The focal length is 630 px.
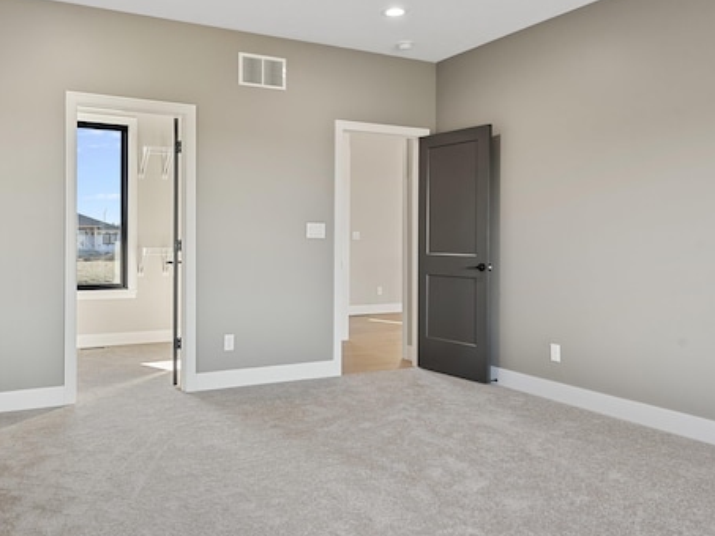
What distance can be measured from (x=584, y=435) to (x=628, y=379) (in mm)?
635

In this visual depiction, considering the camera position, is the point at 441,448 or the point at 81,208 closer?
the point at 441,448

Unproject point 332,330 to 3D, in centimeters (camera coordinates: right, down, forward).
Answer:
(-22, 52, 531)

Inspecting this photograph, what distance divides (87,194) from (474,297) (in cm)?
419

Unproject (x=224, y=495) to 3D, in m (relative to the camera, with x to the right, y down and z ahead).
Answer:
(-0.59, 1.02, 2.78)

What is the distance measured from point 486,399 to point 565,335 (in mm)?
730

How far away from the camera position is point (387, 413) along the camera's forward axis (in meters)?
4.21

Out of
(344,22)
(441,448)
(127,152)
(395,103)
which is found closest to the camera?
(441,448)

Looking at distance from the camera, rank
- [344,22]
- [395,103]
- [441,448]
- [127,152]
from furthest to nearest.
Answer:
[127,152], [395,103], [344,22], [441,448]

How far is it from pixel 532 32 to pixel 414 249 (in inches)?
81.8

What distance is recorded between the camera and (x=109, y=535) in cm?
236

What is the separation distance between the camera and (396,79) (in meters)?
5.59

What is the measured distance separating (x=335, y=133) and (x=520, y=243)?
68.7 inches

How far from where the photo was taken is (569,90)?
4613 mm

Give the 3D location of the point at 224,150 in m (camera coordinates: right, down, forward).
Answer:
(-1.02, -0.91, 4.75)

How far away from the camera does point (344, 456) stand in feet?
11.0

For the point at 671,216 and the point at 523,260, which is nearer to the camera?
the point at 671,216

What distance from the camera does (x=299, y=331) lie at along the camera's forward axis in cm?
514

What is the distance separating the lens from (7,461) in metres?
3.09

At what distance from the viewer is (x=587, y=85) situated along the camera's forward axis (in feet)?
14.7

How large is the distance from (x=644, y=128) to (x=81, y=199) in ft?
17.5

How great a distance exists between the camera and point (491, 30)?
4.92 meters

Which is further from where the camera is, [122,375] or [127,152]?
[127,152]
